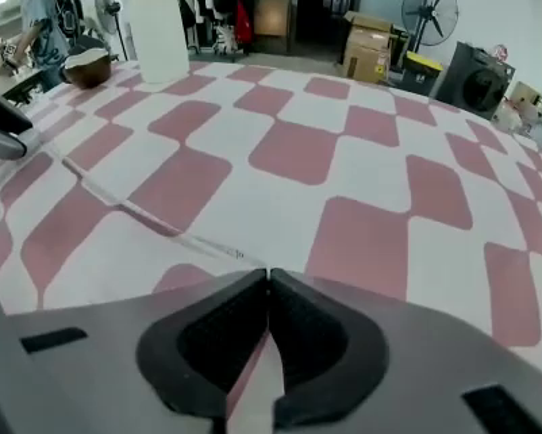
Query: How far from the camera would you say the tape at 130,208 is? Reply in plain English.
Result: It's 13.9 centimeters away.
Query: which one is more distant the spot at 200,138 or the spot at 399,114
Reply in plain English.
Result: The spot at 399,114 lies farther out.
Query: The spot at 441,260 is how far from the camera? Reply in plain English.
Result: About 11.8 centimeters.
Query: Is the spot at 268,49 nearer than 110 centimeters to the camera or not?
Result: no
